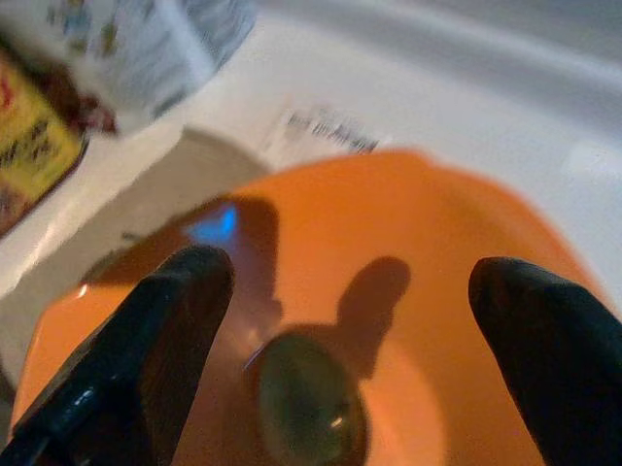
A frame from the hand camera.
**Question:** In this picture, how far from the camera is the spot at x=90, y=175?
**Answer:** 24.3 cm

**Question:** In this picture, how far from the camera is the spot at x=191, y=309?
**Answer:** 7.5 cm

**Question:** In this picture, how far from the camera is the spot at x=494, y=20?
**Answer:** 21.1 cm

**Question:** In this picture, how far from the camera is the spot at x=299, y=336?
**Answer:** 18.2 cm

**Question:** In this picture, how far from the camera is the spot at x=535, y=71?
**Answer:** 21.8 cm

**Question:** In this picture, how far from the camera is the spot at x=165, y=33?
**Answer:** 21.7 cm

